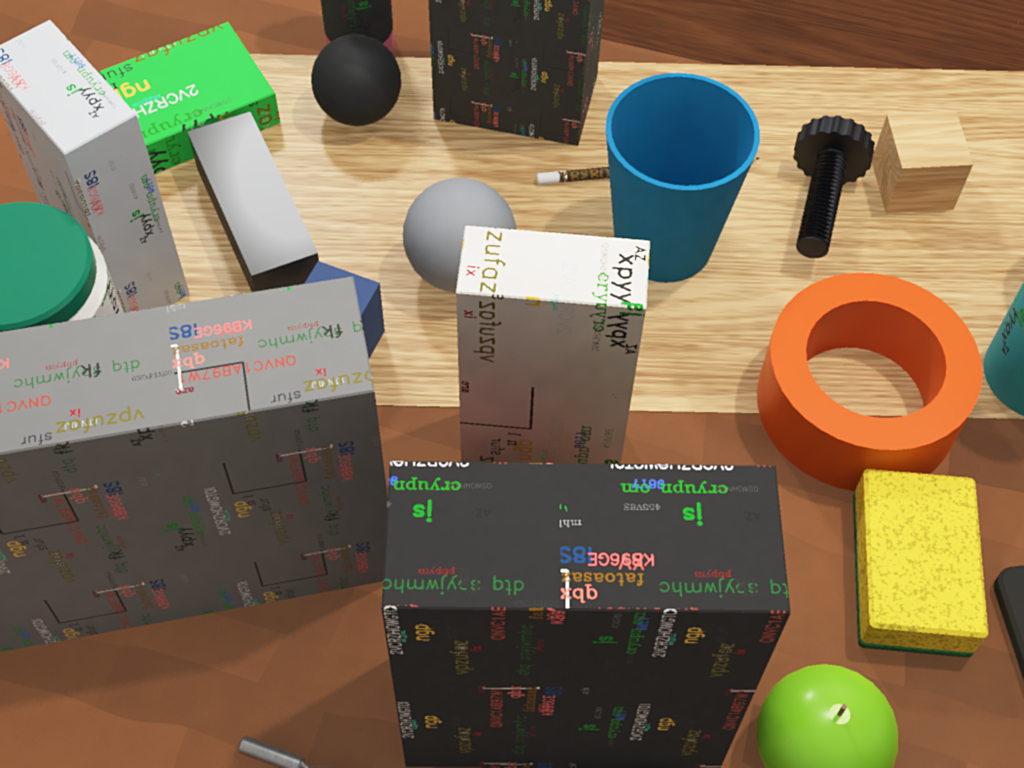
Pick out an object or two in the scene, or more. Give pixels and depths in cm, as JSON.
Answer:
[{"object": "box", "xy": [579, 610], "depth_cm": 55.3}]

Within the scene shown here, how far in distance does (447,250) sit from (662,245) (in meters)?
0.12

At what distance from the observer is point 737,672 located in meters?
0.61

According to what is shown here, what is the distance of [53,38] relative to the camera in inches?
29.91

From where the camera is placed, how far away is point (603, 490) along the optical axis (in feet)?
1.90

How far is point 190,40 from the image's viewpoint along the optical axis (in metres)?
0.94

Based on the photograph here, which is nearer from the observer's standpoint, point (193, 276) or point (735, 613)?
point (735, 613)

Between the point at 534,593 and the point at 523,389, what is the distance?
19.1 centimetres

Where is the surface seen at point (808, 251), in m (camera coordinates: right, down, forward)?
(0.176, -0.078, 0.865)

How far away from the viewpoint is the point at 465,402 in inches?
29.38

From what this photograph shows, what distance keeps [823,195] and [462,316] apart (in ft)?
0.97

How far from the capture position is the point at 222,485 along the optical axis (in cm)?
65.1

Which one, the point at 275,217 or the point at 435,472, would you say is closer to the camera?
the point at 435,472

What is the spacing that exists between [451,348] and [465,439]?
87 millimetres

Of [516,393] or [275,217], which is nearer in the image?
[516,393]

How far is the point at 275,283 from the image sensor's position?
0.85 metres

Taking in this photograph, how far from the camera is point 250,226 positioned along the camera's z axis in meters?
0.85

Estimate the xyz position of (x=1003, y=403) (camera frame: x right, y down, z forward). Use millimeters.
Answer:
(279, 11, 828)
